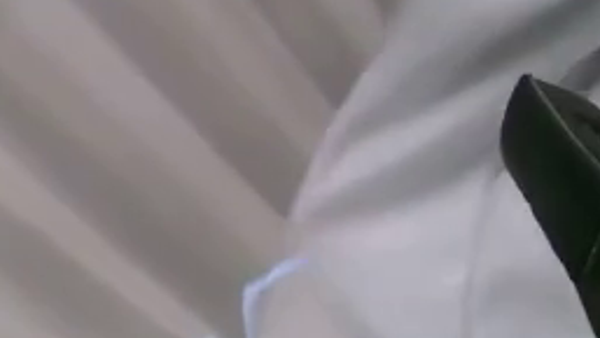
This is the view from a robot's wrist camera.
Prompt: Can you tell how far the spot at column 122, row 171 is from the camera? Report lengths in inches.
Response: It's about 47.1 inches away.

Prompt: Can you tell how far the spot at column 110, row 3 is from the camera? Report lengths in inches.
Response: It's about 41.8 inches away.

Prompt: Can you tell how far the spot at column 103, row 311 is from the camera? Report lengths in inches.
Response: It's about 49.9 inches away.

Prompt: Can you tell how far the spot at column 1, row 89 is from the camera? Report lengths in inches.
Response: It's about 40.2 inches away.

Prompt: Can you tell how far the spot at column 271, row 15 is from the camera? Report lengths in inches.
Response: It's about 48.9 inches away.

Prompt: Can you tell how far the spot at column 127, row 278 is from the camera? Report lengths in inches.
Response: It's about 49.8 inches away.

